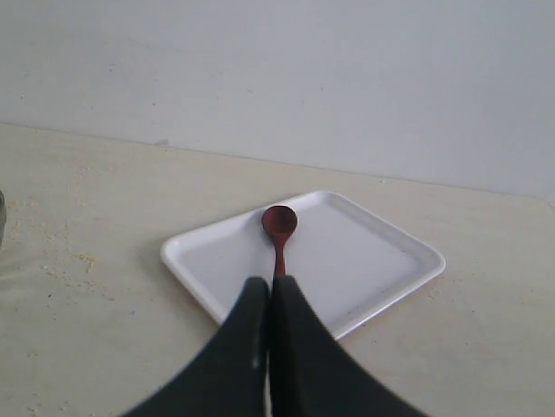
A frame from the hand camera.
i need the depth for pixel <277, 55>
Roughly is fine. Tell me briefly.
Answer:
Roughly 61 centimetres.
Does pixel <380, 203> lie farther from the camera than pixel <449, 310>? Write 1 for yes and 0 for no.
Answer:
1
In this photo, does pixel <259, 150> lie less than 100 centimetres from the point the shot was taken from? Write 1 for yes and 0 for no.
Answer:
1
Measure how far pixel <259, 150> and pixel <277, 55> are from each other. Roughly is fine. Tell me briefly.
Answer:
Around 15 centimetres.
